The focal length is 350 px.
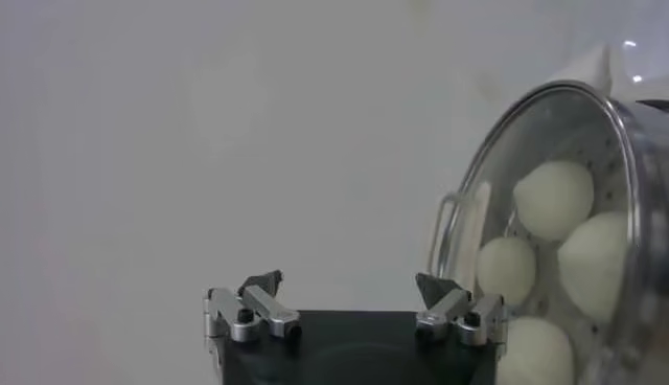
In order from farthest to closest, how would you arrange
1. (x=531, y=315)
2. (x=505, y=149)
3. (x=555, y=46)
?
(x=555, y=46)
(x=505, y=149)
(x=531, y=315)

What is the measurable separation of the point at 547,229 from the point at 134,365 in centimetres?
66.2

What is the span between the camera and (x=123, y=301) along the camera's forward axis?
601mm

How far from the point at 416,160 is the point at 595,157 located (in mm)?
324

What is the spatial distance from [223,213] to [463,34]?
562 millimetres

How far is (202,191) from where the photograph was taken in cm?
61.9

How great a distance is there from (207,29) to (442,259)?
1.890 ft

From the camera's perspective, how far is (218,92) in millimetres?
626

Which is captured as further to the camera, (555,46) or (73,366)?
(555,46)

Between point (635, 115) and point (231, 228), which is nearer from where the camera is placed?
point (635, 115)

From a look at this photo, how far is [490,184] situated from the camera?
39.2 centimetres

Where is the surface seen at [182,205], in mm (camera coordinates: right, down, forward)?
(-277, 21, 618)

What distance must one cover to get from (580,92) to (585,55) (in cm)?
50.4

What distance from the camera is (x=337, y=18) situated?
2.139ft

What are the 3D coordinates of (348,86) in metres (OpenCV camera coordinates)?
(0.023, -0.197, 0.632)

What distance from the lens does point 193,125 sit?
0.620 metres

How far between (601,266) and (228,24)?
66.8 centimetres

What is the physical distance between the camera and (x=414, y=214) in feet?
2.079

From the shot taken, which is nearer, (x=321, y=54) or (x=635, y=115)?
(x=635, y=115)

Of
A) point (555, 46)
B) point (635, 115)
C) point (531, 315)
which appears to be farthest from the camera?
point (555, 46)

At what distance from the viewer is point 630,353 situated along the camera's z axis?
194 millimetres

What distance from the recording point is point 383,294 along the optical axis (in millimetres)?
610

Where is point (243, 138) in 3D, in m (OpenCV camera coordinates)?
(-0.169, -0.100, 0.622)
